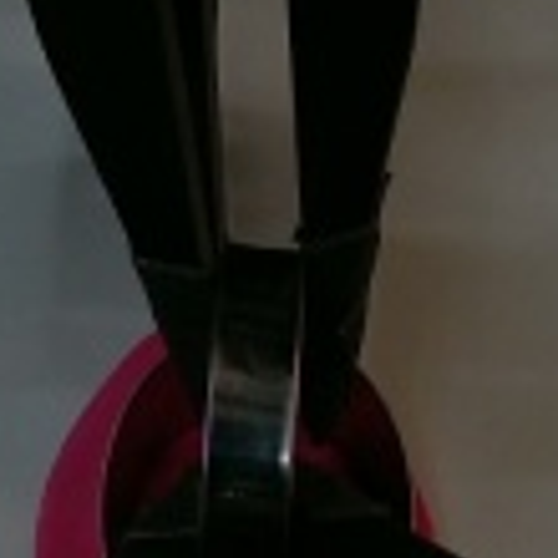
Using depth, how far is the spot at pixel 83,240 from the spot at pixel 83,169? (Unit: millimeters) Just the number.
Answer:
14
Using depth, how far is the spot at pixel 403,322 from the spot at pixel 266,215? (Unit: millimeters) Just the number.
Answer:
35
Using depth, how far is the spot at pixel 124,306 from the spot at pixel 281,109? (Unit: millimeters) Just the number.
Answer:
52
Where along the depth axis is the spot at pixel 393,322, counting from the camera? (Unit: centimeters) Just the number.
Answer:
17.0
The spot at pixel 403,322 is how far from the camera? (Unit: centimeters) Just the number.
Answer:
17.0
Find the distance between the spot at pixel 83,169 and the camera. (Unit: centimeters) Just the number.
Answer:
17.9
